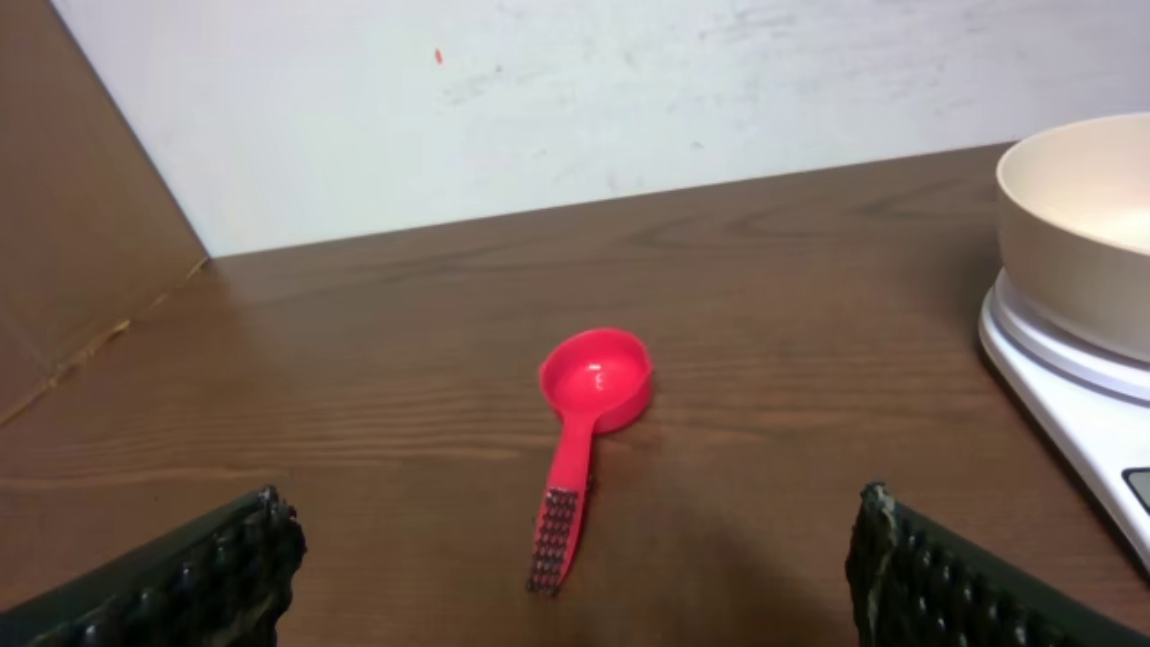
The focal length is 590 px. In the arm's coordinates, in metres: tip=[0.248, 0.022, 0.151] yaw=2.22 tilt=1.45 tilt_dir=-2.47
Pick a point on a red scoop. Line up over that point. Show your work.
Red scoop: pixel (593, 389)
Going straight down, the gripper lands: below the image
Gap right in the image ≈ -0.020 m
Gap up in the image ≈ 0.212 m
Image right, in the arm's axes = (cos(yaw), sin(yaw)) = (cos(2.22), sin(2.22)) = (-0.605, 0.797)
Image up, in the arm's axes = (-sin(yaw), cos(yaw)) = (-0.797, -0.605)
Move = gap right × image right + gap up × image up = -0.020 × (-0.605, 0.797) + 0.212 × (-0.797, -0.605) = (-0.157, -0.144) m
Target = tip + move = (0.248, 0.022) + (-0.157, -0.144) = (0.091, -0.122) m
Distance to move = √((-0.157)² + (-0.144)²) = 0.213 m
Already lined up (within 0.02 m)? 0.213 ≥ 0.02, so no
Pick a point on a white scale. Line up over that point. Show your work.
White scale: pixel (1070, 389)
Going straight down, the gripper lands: below the image
Gap right in the image ≈ 0.206 m
Gap up in the image ≈ 0.147 m
Image right, in the arm's axes = (cos(yaw), sin(yaw)) = (cos(2.22), sin(2.22)) = (-0.605, 0.797)
Image up, in the arm's axes = (-sin(yaw), cos(yaw)) = (-0.797, -0.605)
Move = gap right × image right + gap up × image up = 0.206 × (-0.605, 0.797) + 0.147 × (-0.797, -0.605) = (-0.242, 0.075) m
Target = tip + move = (0.248, 0.022) + (-0.242, 0.075) = (0.006, 0.097) m
Distance to move = √((-0.242)² + 0.075²) = 0.253 m
Already lined up (within 0.02 m)? 0.253 ≥ 0.02, so no
